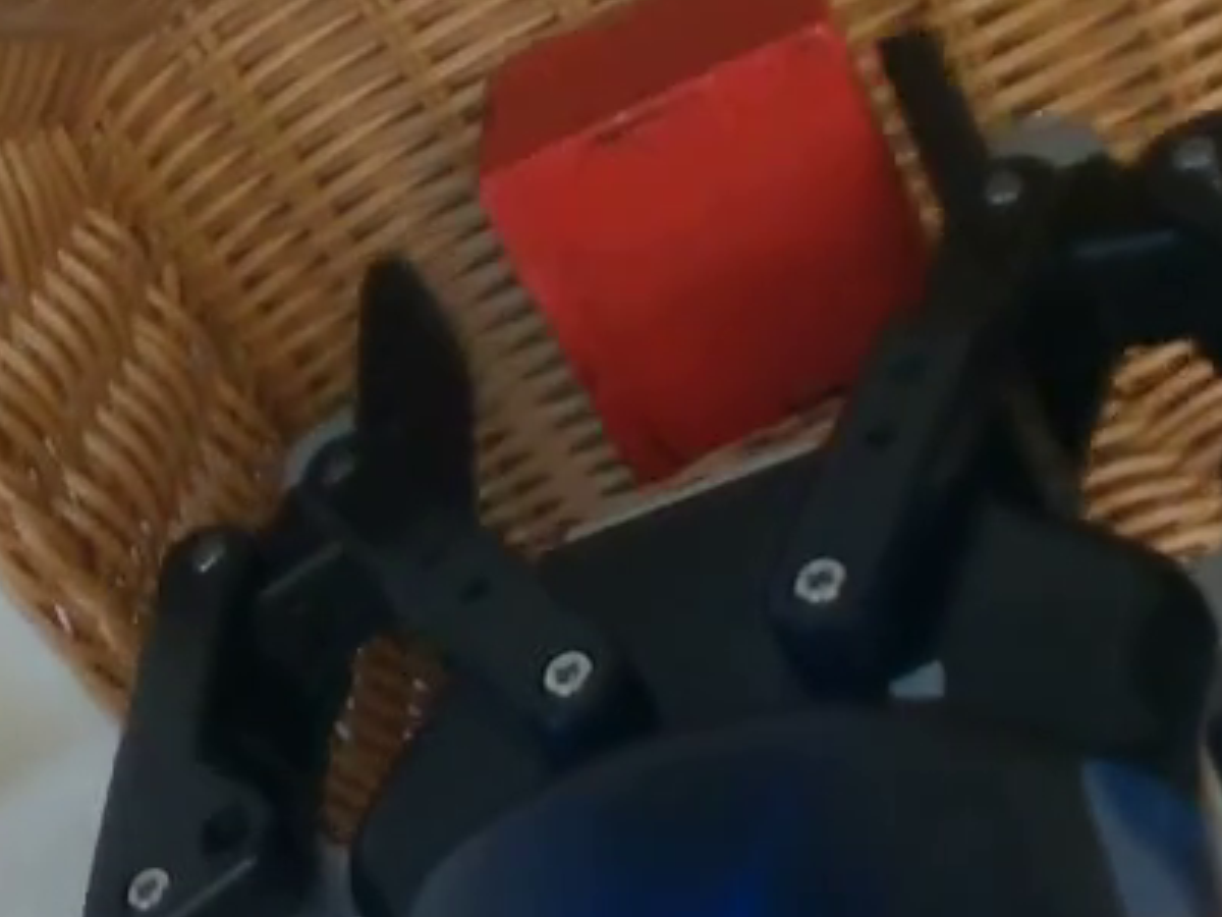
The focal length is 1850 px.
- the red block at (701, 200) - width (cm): 4.9
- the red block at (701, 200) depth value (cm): 23.8
